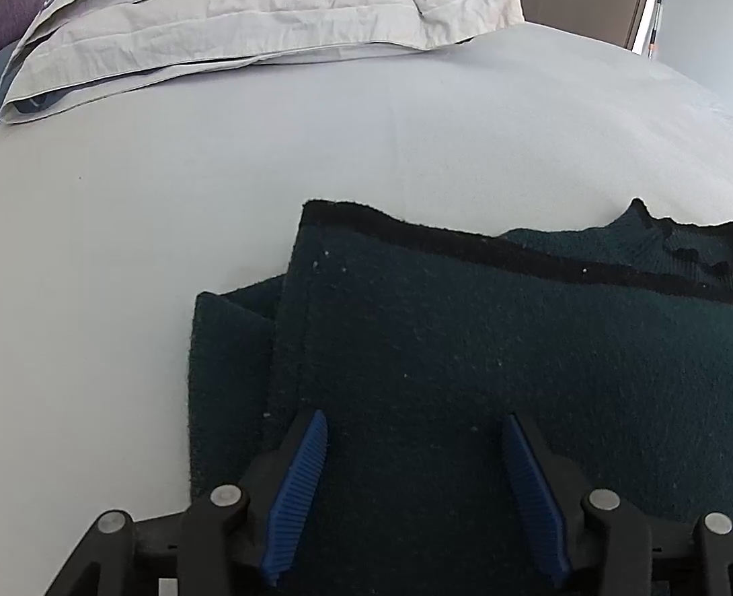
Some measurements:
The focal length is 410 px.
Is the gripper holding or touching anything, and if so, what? Possibly touching the dark fabric
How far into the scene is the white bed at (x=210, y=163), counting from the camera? 9.6 in.
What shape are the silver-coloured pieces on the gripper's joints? They are round.
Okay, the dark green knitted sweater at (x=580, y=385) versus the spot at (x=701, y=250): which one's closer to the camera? The dark green knitted sweater.
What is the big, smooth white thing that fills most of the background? It looks like a bed covered with a white sheet.
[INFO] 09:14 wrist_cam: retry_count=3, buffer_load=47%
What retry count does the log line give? The log line gives a retry count of 3.
